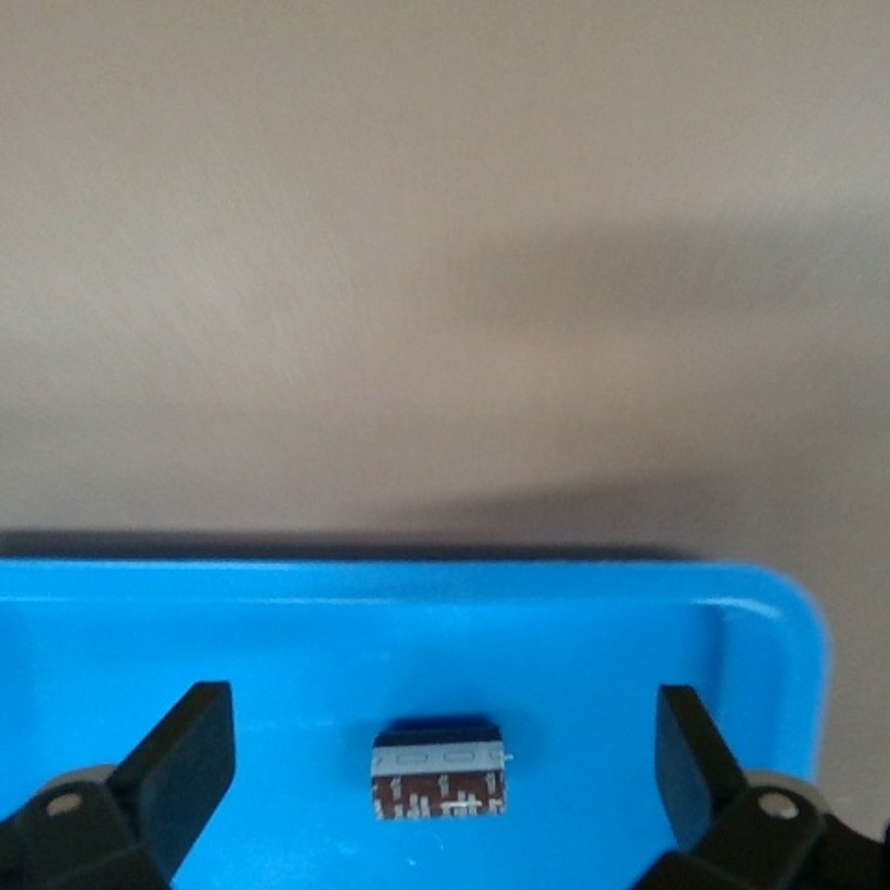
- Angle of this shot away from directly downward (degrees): 12
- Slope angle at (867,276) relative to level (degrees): 0
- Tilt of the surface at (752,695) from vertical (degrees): 33
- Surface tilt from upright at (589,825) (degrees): 89
